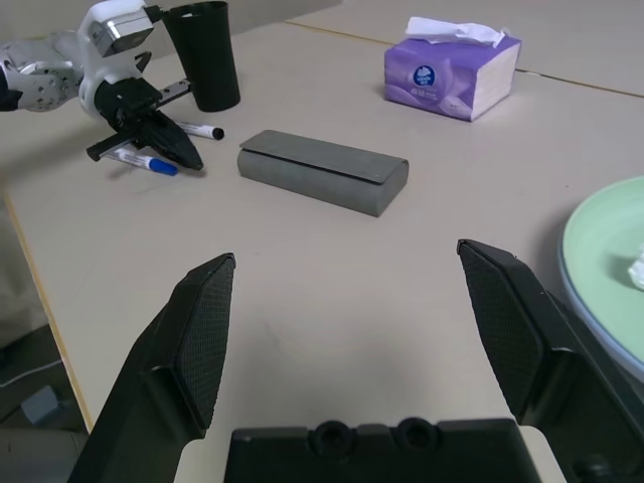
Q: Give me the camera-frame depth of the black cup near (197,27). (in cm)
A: 45.5
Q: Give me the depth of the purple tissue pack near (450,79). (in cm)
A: 41.9
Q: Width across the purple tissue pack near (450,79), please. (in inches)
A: 3.2
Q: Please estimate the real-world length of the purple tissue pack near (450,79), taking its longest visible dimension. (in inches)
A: 5.7
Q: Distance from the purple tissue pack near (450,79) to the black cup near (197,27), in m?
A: 0.293
